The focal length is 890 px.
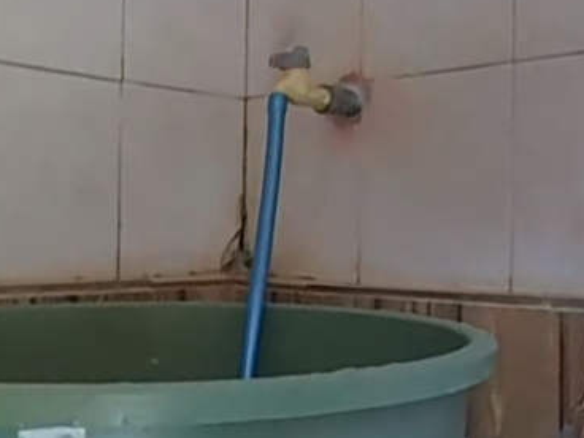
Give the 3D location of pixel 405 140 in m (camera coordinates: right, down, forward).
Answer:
(0.131, -0.091, 1.031)

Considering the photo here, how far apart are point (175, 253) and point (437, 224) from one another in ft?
1.04

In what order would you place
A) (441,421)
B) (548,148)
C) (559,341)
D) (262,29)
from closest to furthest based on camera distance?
(441,421) → (559,341) → (548,148) → (262,29)

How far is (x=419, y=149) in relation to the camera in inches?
40.37

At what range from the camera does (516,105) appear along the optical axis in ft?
2.85

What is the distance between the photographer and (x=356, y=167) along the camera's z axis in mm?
1089

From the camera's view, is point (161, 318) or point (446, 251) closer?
point (161, 318)

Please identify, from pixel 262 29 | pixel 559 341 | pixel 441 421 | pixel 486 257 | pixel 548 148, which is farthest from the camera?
pixel 262 29

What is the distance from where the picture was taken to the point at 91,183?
3.261 feet

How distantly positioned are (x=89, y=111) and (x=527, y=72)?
1.535 feet

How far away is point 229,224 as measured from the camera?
1.12m

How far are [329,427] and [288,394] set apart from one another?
0.090ft

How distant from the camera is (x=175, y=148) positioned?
106.6cm

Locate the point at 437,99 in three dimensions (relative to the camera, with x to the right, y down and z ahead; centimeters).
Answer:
(15.7, -13.0, 96.4)

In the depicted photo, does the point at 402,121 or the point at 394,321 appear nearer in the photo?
the point at 394,321

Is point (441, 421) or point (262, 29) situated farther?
point (262, 29)

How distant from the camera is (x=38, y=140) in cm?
94.1

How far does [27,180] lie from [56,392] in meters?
0.57

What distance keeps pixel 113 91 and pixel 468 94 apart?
1.277ft

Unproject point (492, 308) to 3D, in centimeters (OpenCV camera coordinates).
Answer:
(18.0, 8.0, 80.5)

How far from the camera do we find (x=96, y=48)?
0.96m

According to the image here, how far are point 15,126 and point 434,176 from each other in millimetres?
471

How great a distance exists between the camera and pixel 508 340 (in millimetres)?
793
